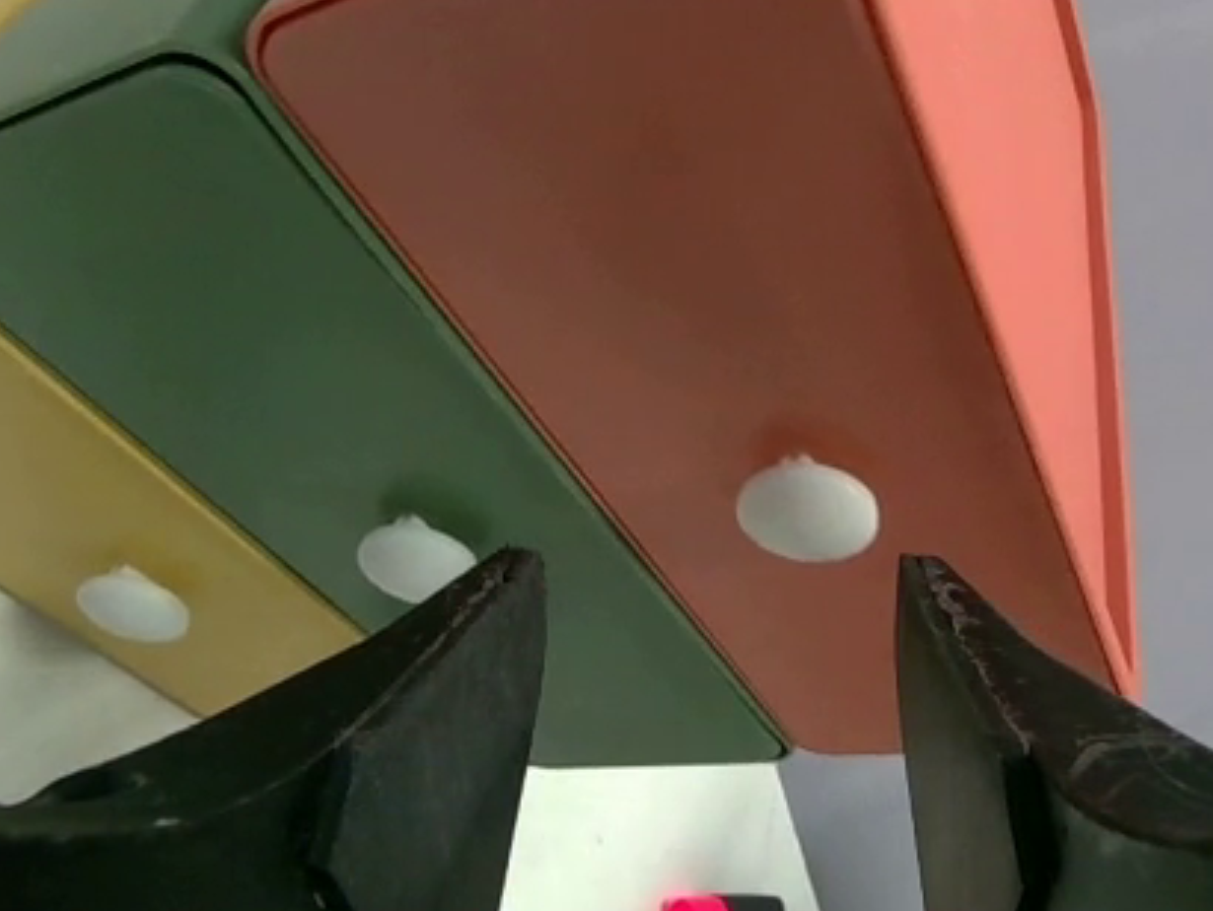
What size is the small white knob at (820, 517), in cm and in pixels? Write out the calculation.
Actual size ≈ 2.1 cm
Endpoints: (745, 488), (874, 538)
Size in the image = √((874 − 745)² + (538 − 488)²) = 138 px
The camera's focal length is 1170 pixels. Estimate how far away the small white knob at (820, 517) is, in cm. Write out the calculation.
Depth = focal length × actual size ÷ size in the image = 1170 × 2.1 ÷ 138 = 17.8 cm
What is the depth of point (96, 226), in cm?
15.5
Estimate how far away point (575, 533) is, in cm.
19.8
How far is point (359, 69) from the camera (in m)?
0.13
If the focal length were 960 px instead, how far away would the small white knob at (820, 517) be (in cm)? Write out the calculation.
Depth = focal length × actual size ÷ size in the image = 960 × 2.1 ÷ 138 = 14.6 cm
